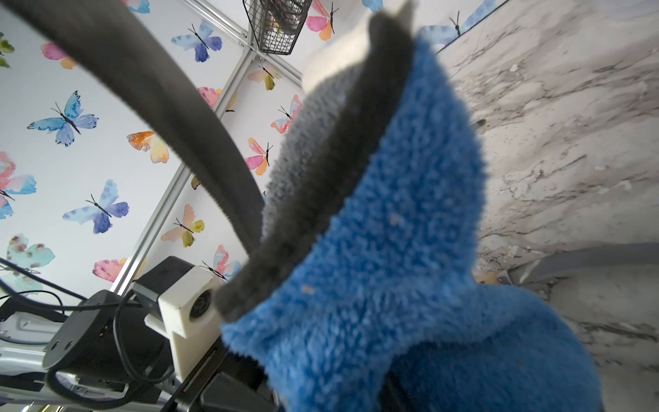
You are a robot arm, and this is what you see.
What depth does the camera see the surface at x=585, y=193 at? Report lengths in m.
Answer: Maybe 0.174 m.
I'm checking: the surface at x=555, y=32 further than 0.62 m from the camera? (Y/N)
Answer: N
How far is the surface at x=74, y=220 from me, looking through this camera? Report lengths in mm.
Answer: That's 621 mm.
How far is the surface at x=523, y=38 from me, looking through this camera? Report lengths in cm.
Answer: 29.4 cm, roughly.
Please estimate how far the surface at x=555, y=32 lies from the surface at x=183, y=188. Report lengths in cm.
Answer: Approximately 82.0 cm.
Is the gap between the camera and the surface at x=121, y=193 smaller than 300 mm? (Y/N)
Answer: N
